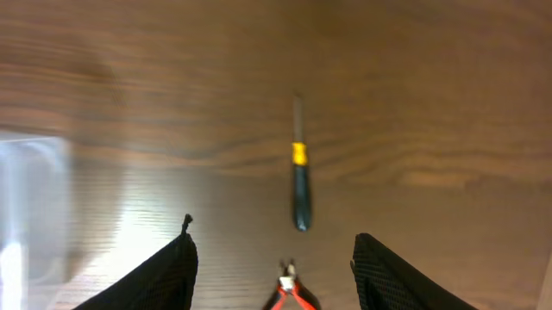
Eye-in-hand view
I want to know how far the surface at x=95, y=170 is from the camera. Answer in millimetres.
280
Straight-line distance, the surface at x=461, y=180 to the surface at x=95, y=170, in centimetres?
43.8
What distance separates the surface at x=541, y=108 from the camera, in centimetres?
37.7
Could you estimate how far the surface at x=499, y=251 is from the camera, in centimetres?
40.2
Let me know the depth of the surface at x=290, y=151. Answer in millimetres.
315
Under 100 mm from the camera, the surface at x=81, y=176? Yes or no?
no
